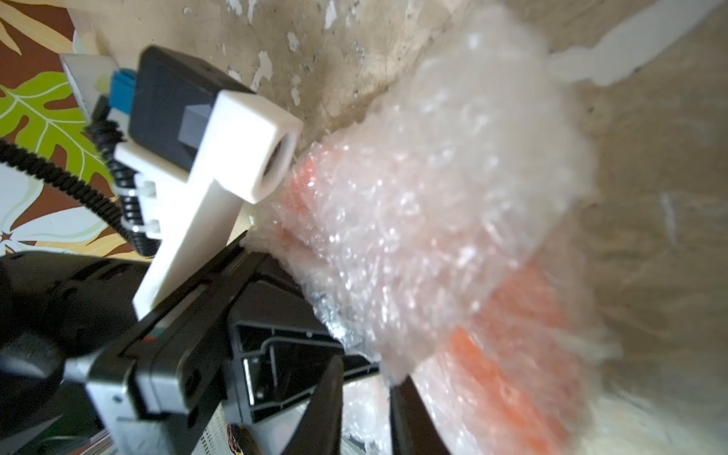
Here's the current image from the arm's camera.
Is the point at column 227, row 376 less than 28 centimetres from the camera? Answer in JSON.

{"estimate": true}

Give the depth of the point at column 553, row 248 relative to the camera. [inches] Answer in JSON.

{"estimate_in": 3.1}

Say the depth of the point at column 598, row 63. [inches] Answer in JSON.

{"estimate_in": 2.4}

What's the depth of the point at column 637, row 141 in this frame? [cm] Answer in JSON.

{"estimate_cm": 6.0}

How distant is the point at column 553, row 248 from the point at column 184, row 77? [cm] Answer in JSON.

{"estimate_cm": 12.5}

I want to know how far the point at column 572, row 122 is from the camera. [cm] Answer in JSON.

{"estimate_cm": 6.6}

